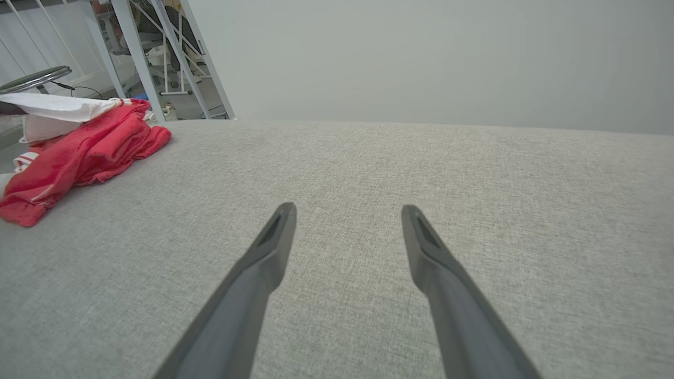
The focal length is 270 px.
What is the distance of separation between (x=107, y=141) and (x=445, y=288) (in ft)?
1.306

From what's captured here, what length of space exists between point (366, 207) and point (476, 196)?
0.084 meters

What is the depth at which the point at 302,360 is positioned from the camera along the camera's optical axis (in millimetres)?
132

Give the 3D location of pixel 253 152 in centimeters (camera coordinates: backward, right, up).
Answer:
(-31.6, -10.0, 4.5)

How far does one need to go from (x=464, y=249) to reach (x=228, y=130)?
0.363 meters

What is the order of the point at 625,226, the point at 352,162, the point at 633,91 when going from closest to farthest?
the point at 625,226 → the point at 352,162 → the point at 633,91

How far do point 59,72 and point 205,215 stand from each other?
176.6 cm

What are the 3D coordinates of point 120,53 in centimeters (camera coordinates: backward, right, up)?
(-226.3, -191.3, 120.1)

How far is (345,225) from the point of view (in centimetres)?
19.6

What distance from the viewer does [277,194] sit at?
23.8cm

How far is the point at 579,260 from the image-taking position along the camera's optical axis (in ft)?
0.480

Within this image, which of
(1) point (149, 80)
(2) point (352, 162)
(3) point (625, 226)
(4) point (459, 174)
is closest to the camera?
(3) point (625, 226)

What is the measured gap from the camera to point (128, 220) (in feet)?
0.814

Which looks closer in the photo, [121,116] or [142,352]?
[142,352]

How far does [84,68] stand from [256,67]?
2.857 m

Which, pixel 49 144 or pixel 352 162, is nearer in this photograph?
pixel 352 162

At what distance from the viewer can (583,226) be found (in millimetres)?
164

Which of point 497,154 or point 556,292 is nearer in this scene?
point 556,292

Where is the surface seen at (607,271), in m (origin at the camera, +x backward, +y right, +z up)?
(-0.139, 0.148, -0.045)

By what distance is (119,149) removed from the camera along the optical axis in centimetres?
32.7

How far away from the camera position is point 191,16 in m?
0.636

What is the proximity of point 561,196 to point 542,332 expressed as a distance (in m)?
0.111

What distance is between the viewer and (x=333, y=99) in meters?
0.614
